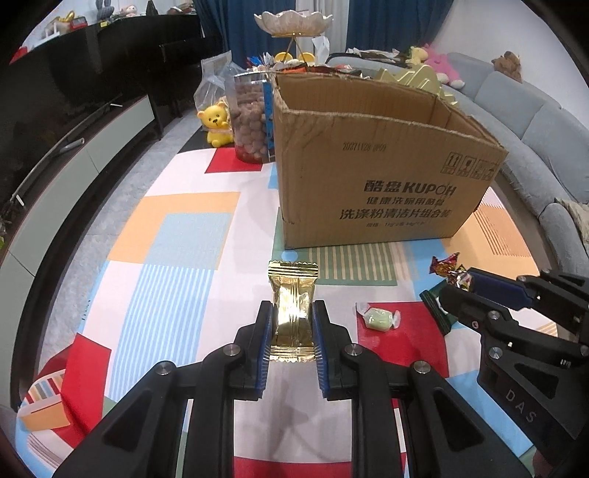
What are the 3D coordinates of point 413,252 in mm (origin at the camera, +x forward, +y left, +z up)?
(243, -144, -3)

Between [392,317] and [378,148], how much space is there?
150mm

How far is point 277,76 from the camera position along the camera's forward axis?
20.2 centimetres

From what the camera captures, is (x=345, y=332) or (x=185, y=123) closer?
(x=345, y=332)

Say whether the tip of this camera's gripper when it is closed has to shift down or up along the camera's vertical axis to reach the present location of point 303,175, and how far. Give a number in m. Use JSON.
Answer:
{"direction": "up", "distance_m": 0.090}

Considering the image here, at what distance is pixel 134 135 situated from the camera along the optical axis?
3.446ft

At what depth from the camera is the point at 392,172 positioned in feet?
0.532

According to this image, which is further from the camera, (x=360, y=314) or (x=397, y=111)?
(x=397, y=111)

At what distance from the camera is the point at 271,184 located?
31.4 centimetres

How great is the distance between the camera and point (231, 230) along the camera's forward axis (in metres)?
0.263

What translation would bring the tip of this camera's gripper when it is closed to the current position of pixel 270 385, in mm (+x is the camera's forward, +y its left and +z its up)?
(34, 18, -79)

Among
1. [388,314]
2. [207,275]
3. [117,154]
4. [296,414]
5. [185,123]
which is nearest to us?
[296,414]

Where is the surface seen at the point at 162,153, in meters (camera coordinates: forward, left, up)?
(1.213, 0.846, 0.636)

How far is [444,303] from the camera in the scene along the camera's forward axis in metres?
0.119

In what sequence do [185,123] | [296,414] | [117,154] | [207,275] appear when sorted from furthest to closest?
[185,123], [117,154], [207,275], [296,414]

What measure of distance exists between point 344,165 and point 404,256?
0.142 meters

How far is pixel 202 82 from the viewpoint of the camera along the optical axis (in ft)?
1.131

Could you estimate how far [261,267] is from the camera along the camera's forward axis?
9.19 inches

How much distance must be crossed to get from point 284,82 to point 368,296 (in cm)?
25.4

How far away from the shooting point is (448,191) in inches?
7.03

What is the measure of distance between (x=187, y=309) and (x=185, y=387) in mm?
158

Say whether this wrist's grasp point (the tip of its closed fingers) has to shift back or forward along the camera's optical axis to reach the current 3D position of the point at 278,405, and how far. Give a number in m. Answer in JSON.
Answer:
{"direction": "forward", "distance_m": 0.024}

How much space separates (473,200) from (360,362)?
23.8 centimetres

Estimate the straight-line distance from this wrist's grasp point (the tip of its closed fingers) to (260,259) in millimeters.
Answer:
117

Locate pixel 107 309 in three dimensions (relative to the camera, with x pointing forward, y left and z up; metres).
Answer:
(0.196, 0.220, -0.071)

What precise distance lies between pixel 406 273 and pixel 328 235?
0.323ft

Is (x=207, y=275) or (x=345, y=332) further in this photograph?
(x=207, y=275)
